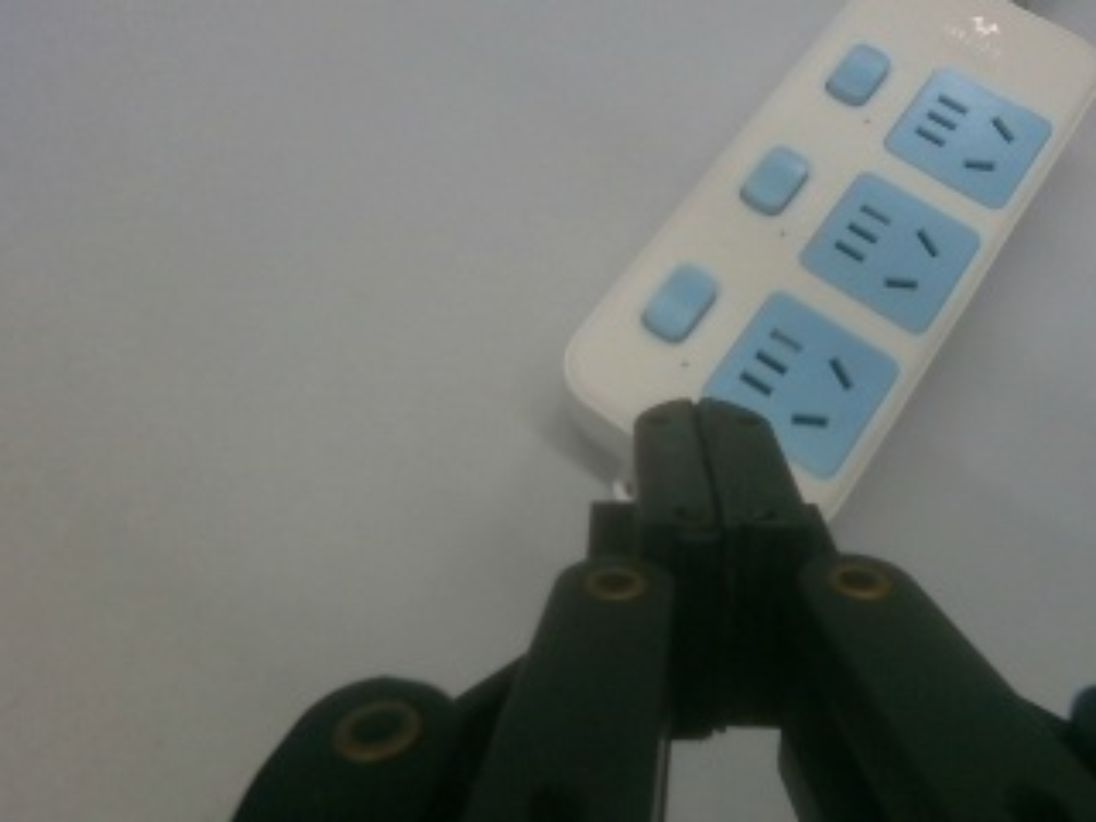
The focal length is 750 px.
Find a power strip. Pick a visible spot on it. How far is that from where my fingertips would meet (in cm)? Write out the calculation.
Where the fingertips would meet: pixel (687, 454), depth ≈ 11.2 cm
Power strip: pixel (782, 306), depth ≈ 17.4 cm
Forward = object depth − fingertip depth = 17.4 − 11.2 = 6.2 cm
Right of the fingertips ≈ 2.7 cm
Down from the fingertips ≈ -3.1 cm
Total distance = √(forward² + right² + down²) = √(6.2² + 2.7² + (-3.1)²) = 7.4 cm
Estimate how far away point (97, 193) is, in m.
0.21
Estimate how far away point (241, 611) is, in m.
0.18
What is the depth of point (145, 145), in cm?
22.2
